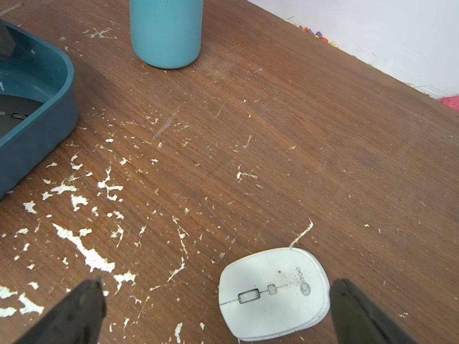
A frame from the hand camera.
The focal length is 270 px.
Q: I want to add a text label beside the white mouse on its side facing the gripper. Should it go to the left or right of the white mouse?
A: left
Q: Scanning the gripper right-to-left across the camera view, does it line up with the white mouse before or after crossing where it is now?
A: before
